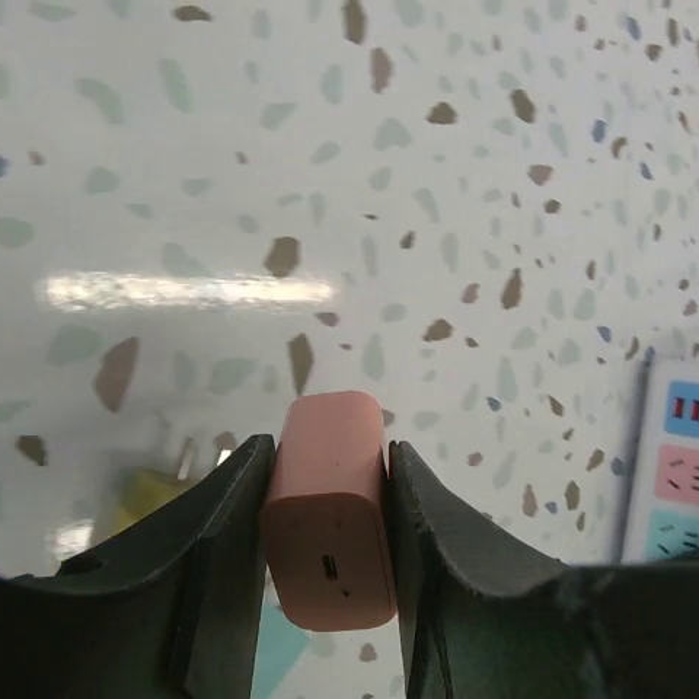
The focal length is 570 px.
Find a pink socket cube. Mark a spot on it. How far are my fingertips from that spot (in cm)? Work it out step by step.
Where the fingertips would meet: at (330, 448), depth ≈ 14.8 cm
Pink socket cube: at (688, 472), depth ≈ 35.9 cm
Ahead = object depth - fingertip depth = 35.9 - 14.8 = 21.1 cm
Right of the fingertips ≈ 21.6 cm
Down from the fingertips ≈ 5.1 cm
Total distance = √(ahead² + right² + down²) = √(21.1² + 21.6² + 5.1²) = 30.6 cm
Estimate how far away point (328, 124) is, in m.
0.24
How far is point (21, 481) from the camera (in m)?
0.19
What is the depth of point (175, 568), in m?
0.07
